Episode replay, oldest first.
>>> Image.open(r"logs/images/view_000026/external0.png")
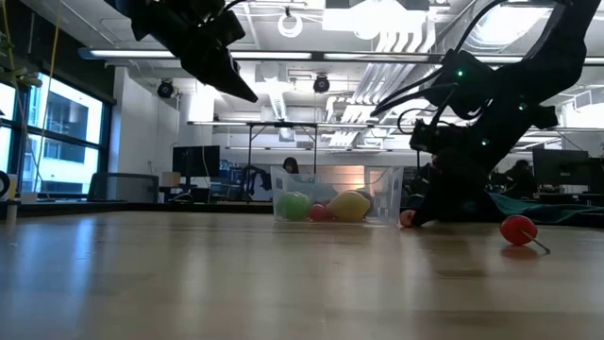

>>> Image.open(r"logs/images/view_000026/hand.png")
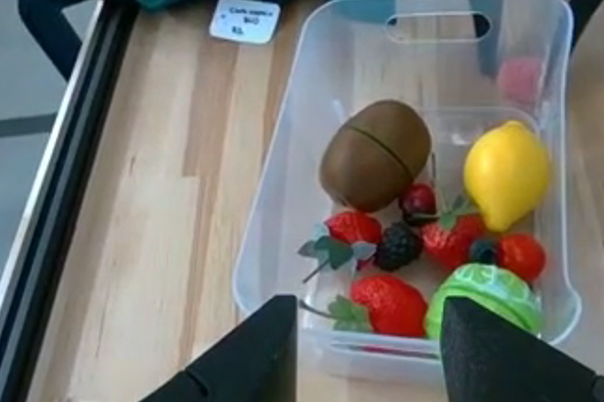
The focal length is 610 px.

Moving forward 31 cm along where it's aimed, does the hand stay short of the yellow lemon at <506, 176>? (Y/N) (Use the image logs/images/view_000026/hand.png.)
N

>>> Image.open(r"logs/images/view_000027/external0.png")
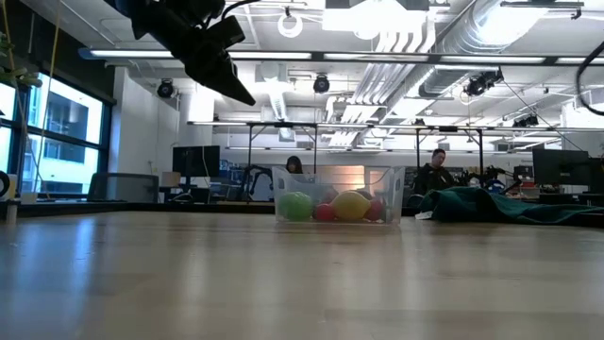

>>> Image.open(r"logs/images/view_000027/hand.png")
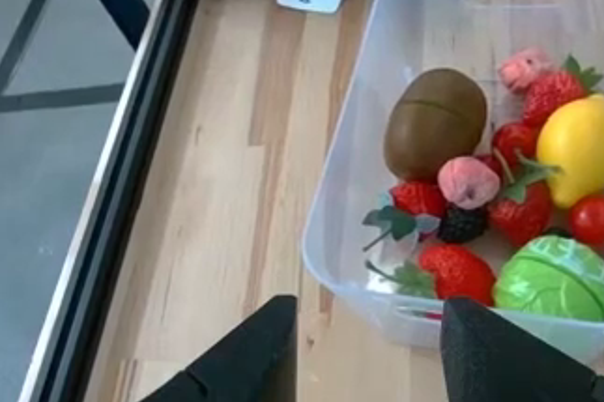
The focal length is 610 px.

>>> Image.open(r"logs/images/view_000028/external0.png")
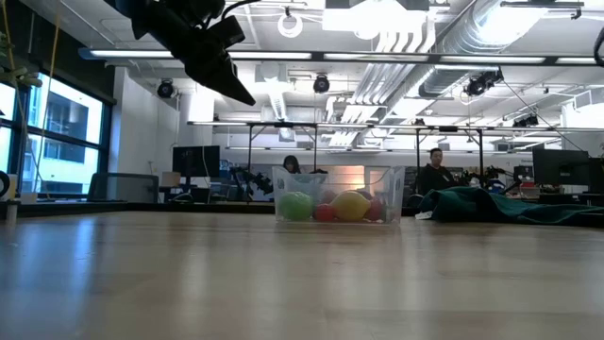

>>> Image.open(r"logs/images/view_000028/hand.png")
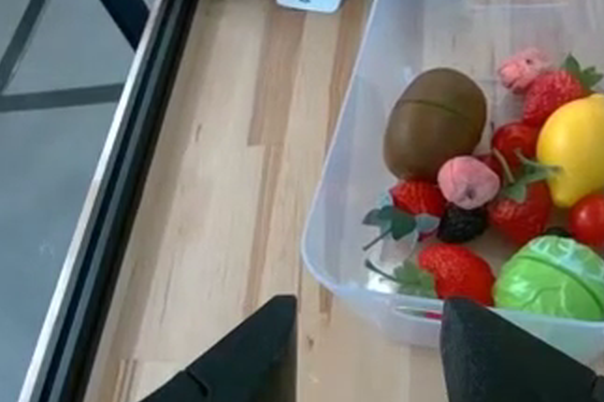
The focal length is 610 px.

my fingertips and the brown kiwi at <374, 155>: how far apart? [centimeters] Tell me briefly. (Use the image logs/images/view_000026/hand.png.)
It's 21 cm.

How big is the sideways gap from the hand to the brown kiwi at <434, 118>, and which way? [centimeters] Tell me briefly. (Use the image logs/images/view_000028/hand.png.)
I'd say 4 cm right.

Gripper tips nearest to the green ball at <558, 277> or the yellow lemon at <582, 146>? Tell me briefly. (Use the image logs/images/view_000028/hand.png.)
That's the green ball.

